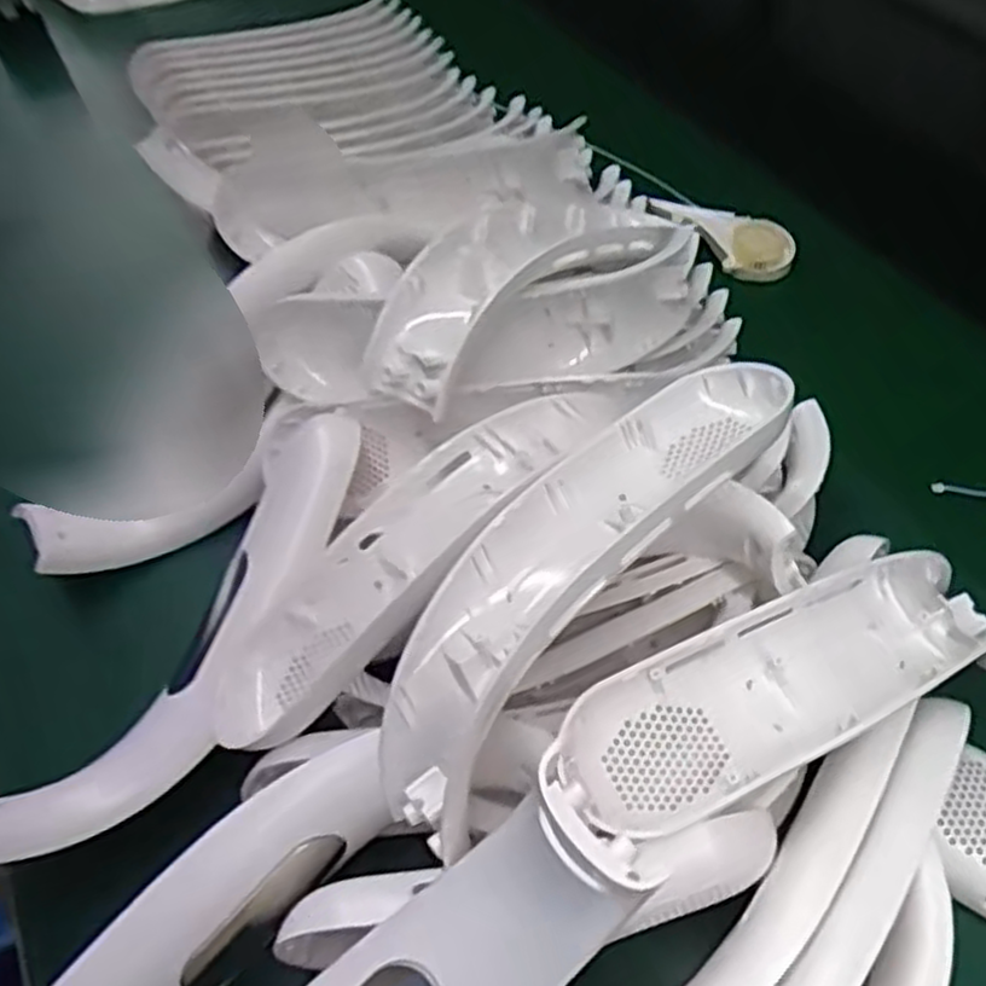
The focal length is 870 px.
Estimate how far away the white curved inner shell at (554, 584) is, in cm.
29.5
